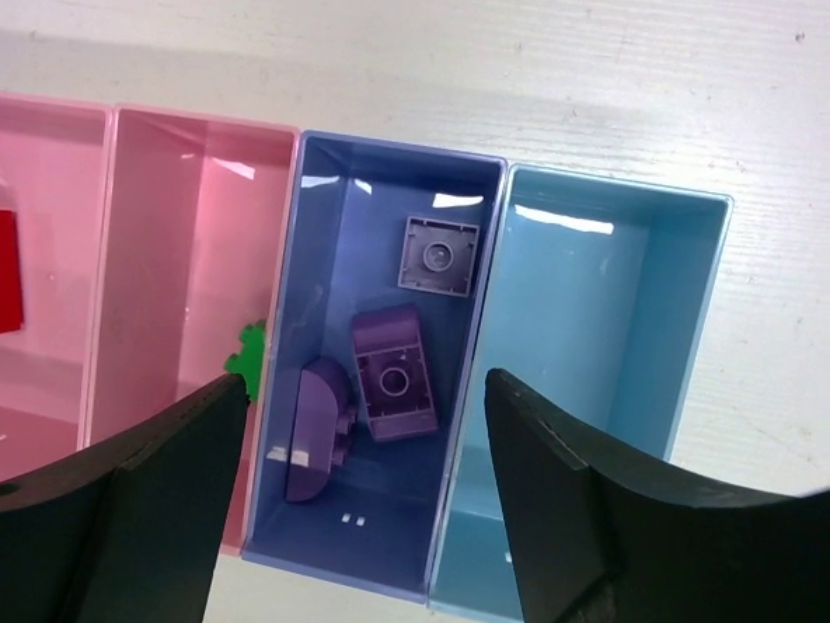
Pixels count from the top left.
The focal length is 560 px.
left or right from the gripper to the purple-blue bin near (x=339, y=223): Left.
forward distance from the gripper tips along the approach axis to the purple-blue bin near (x=339, y=223): 0.122 m.
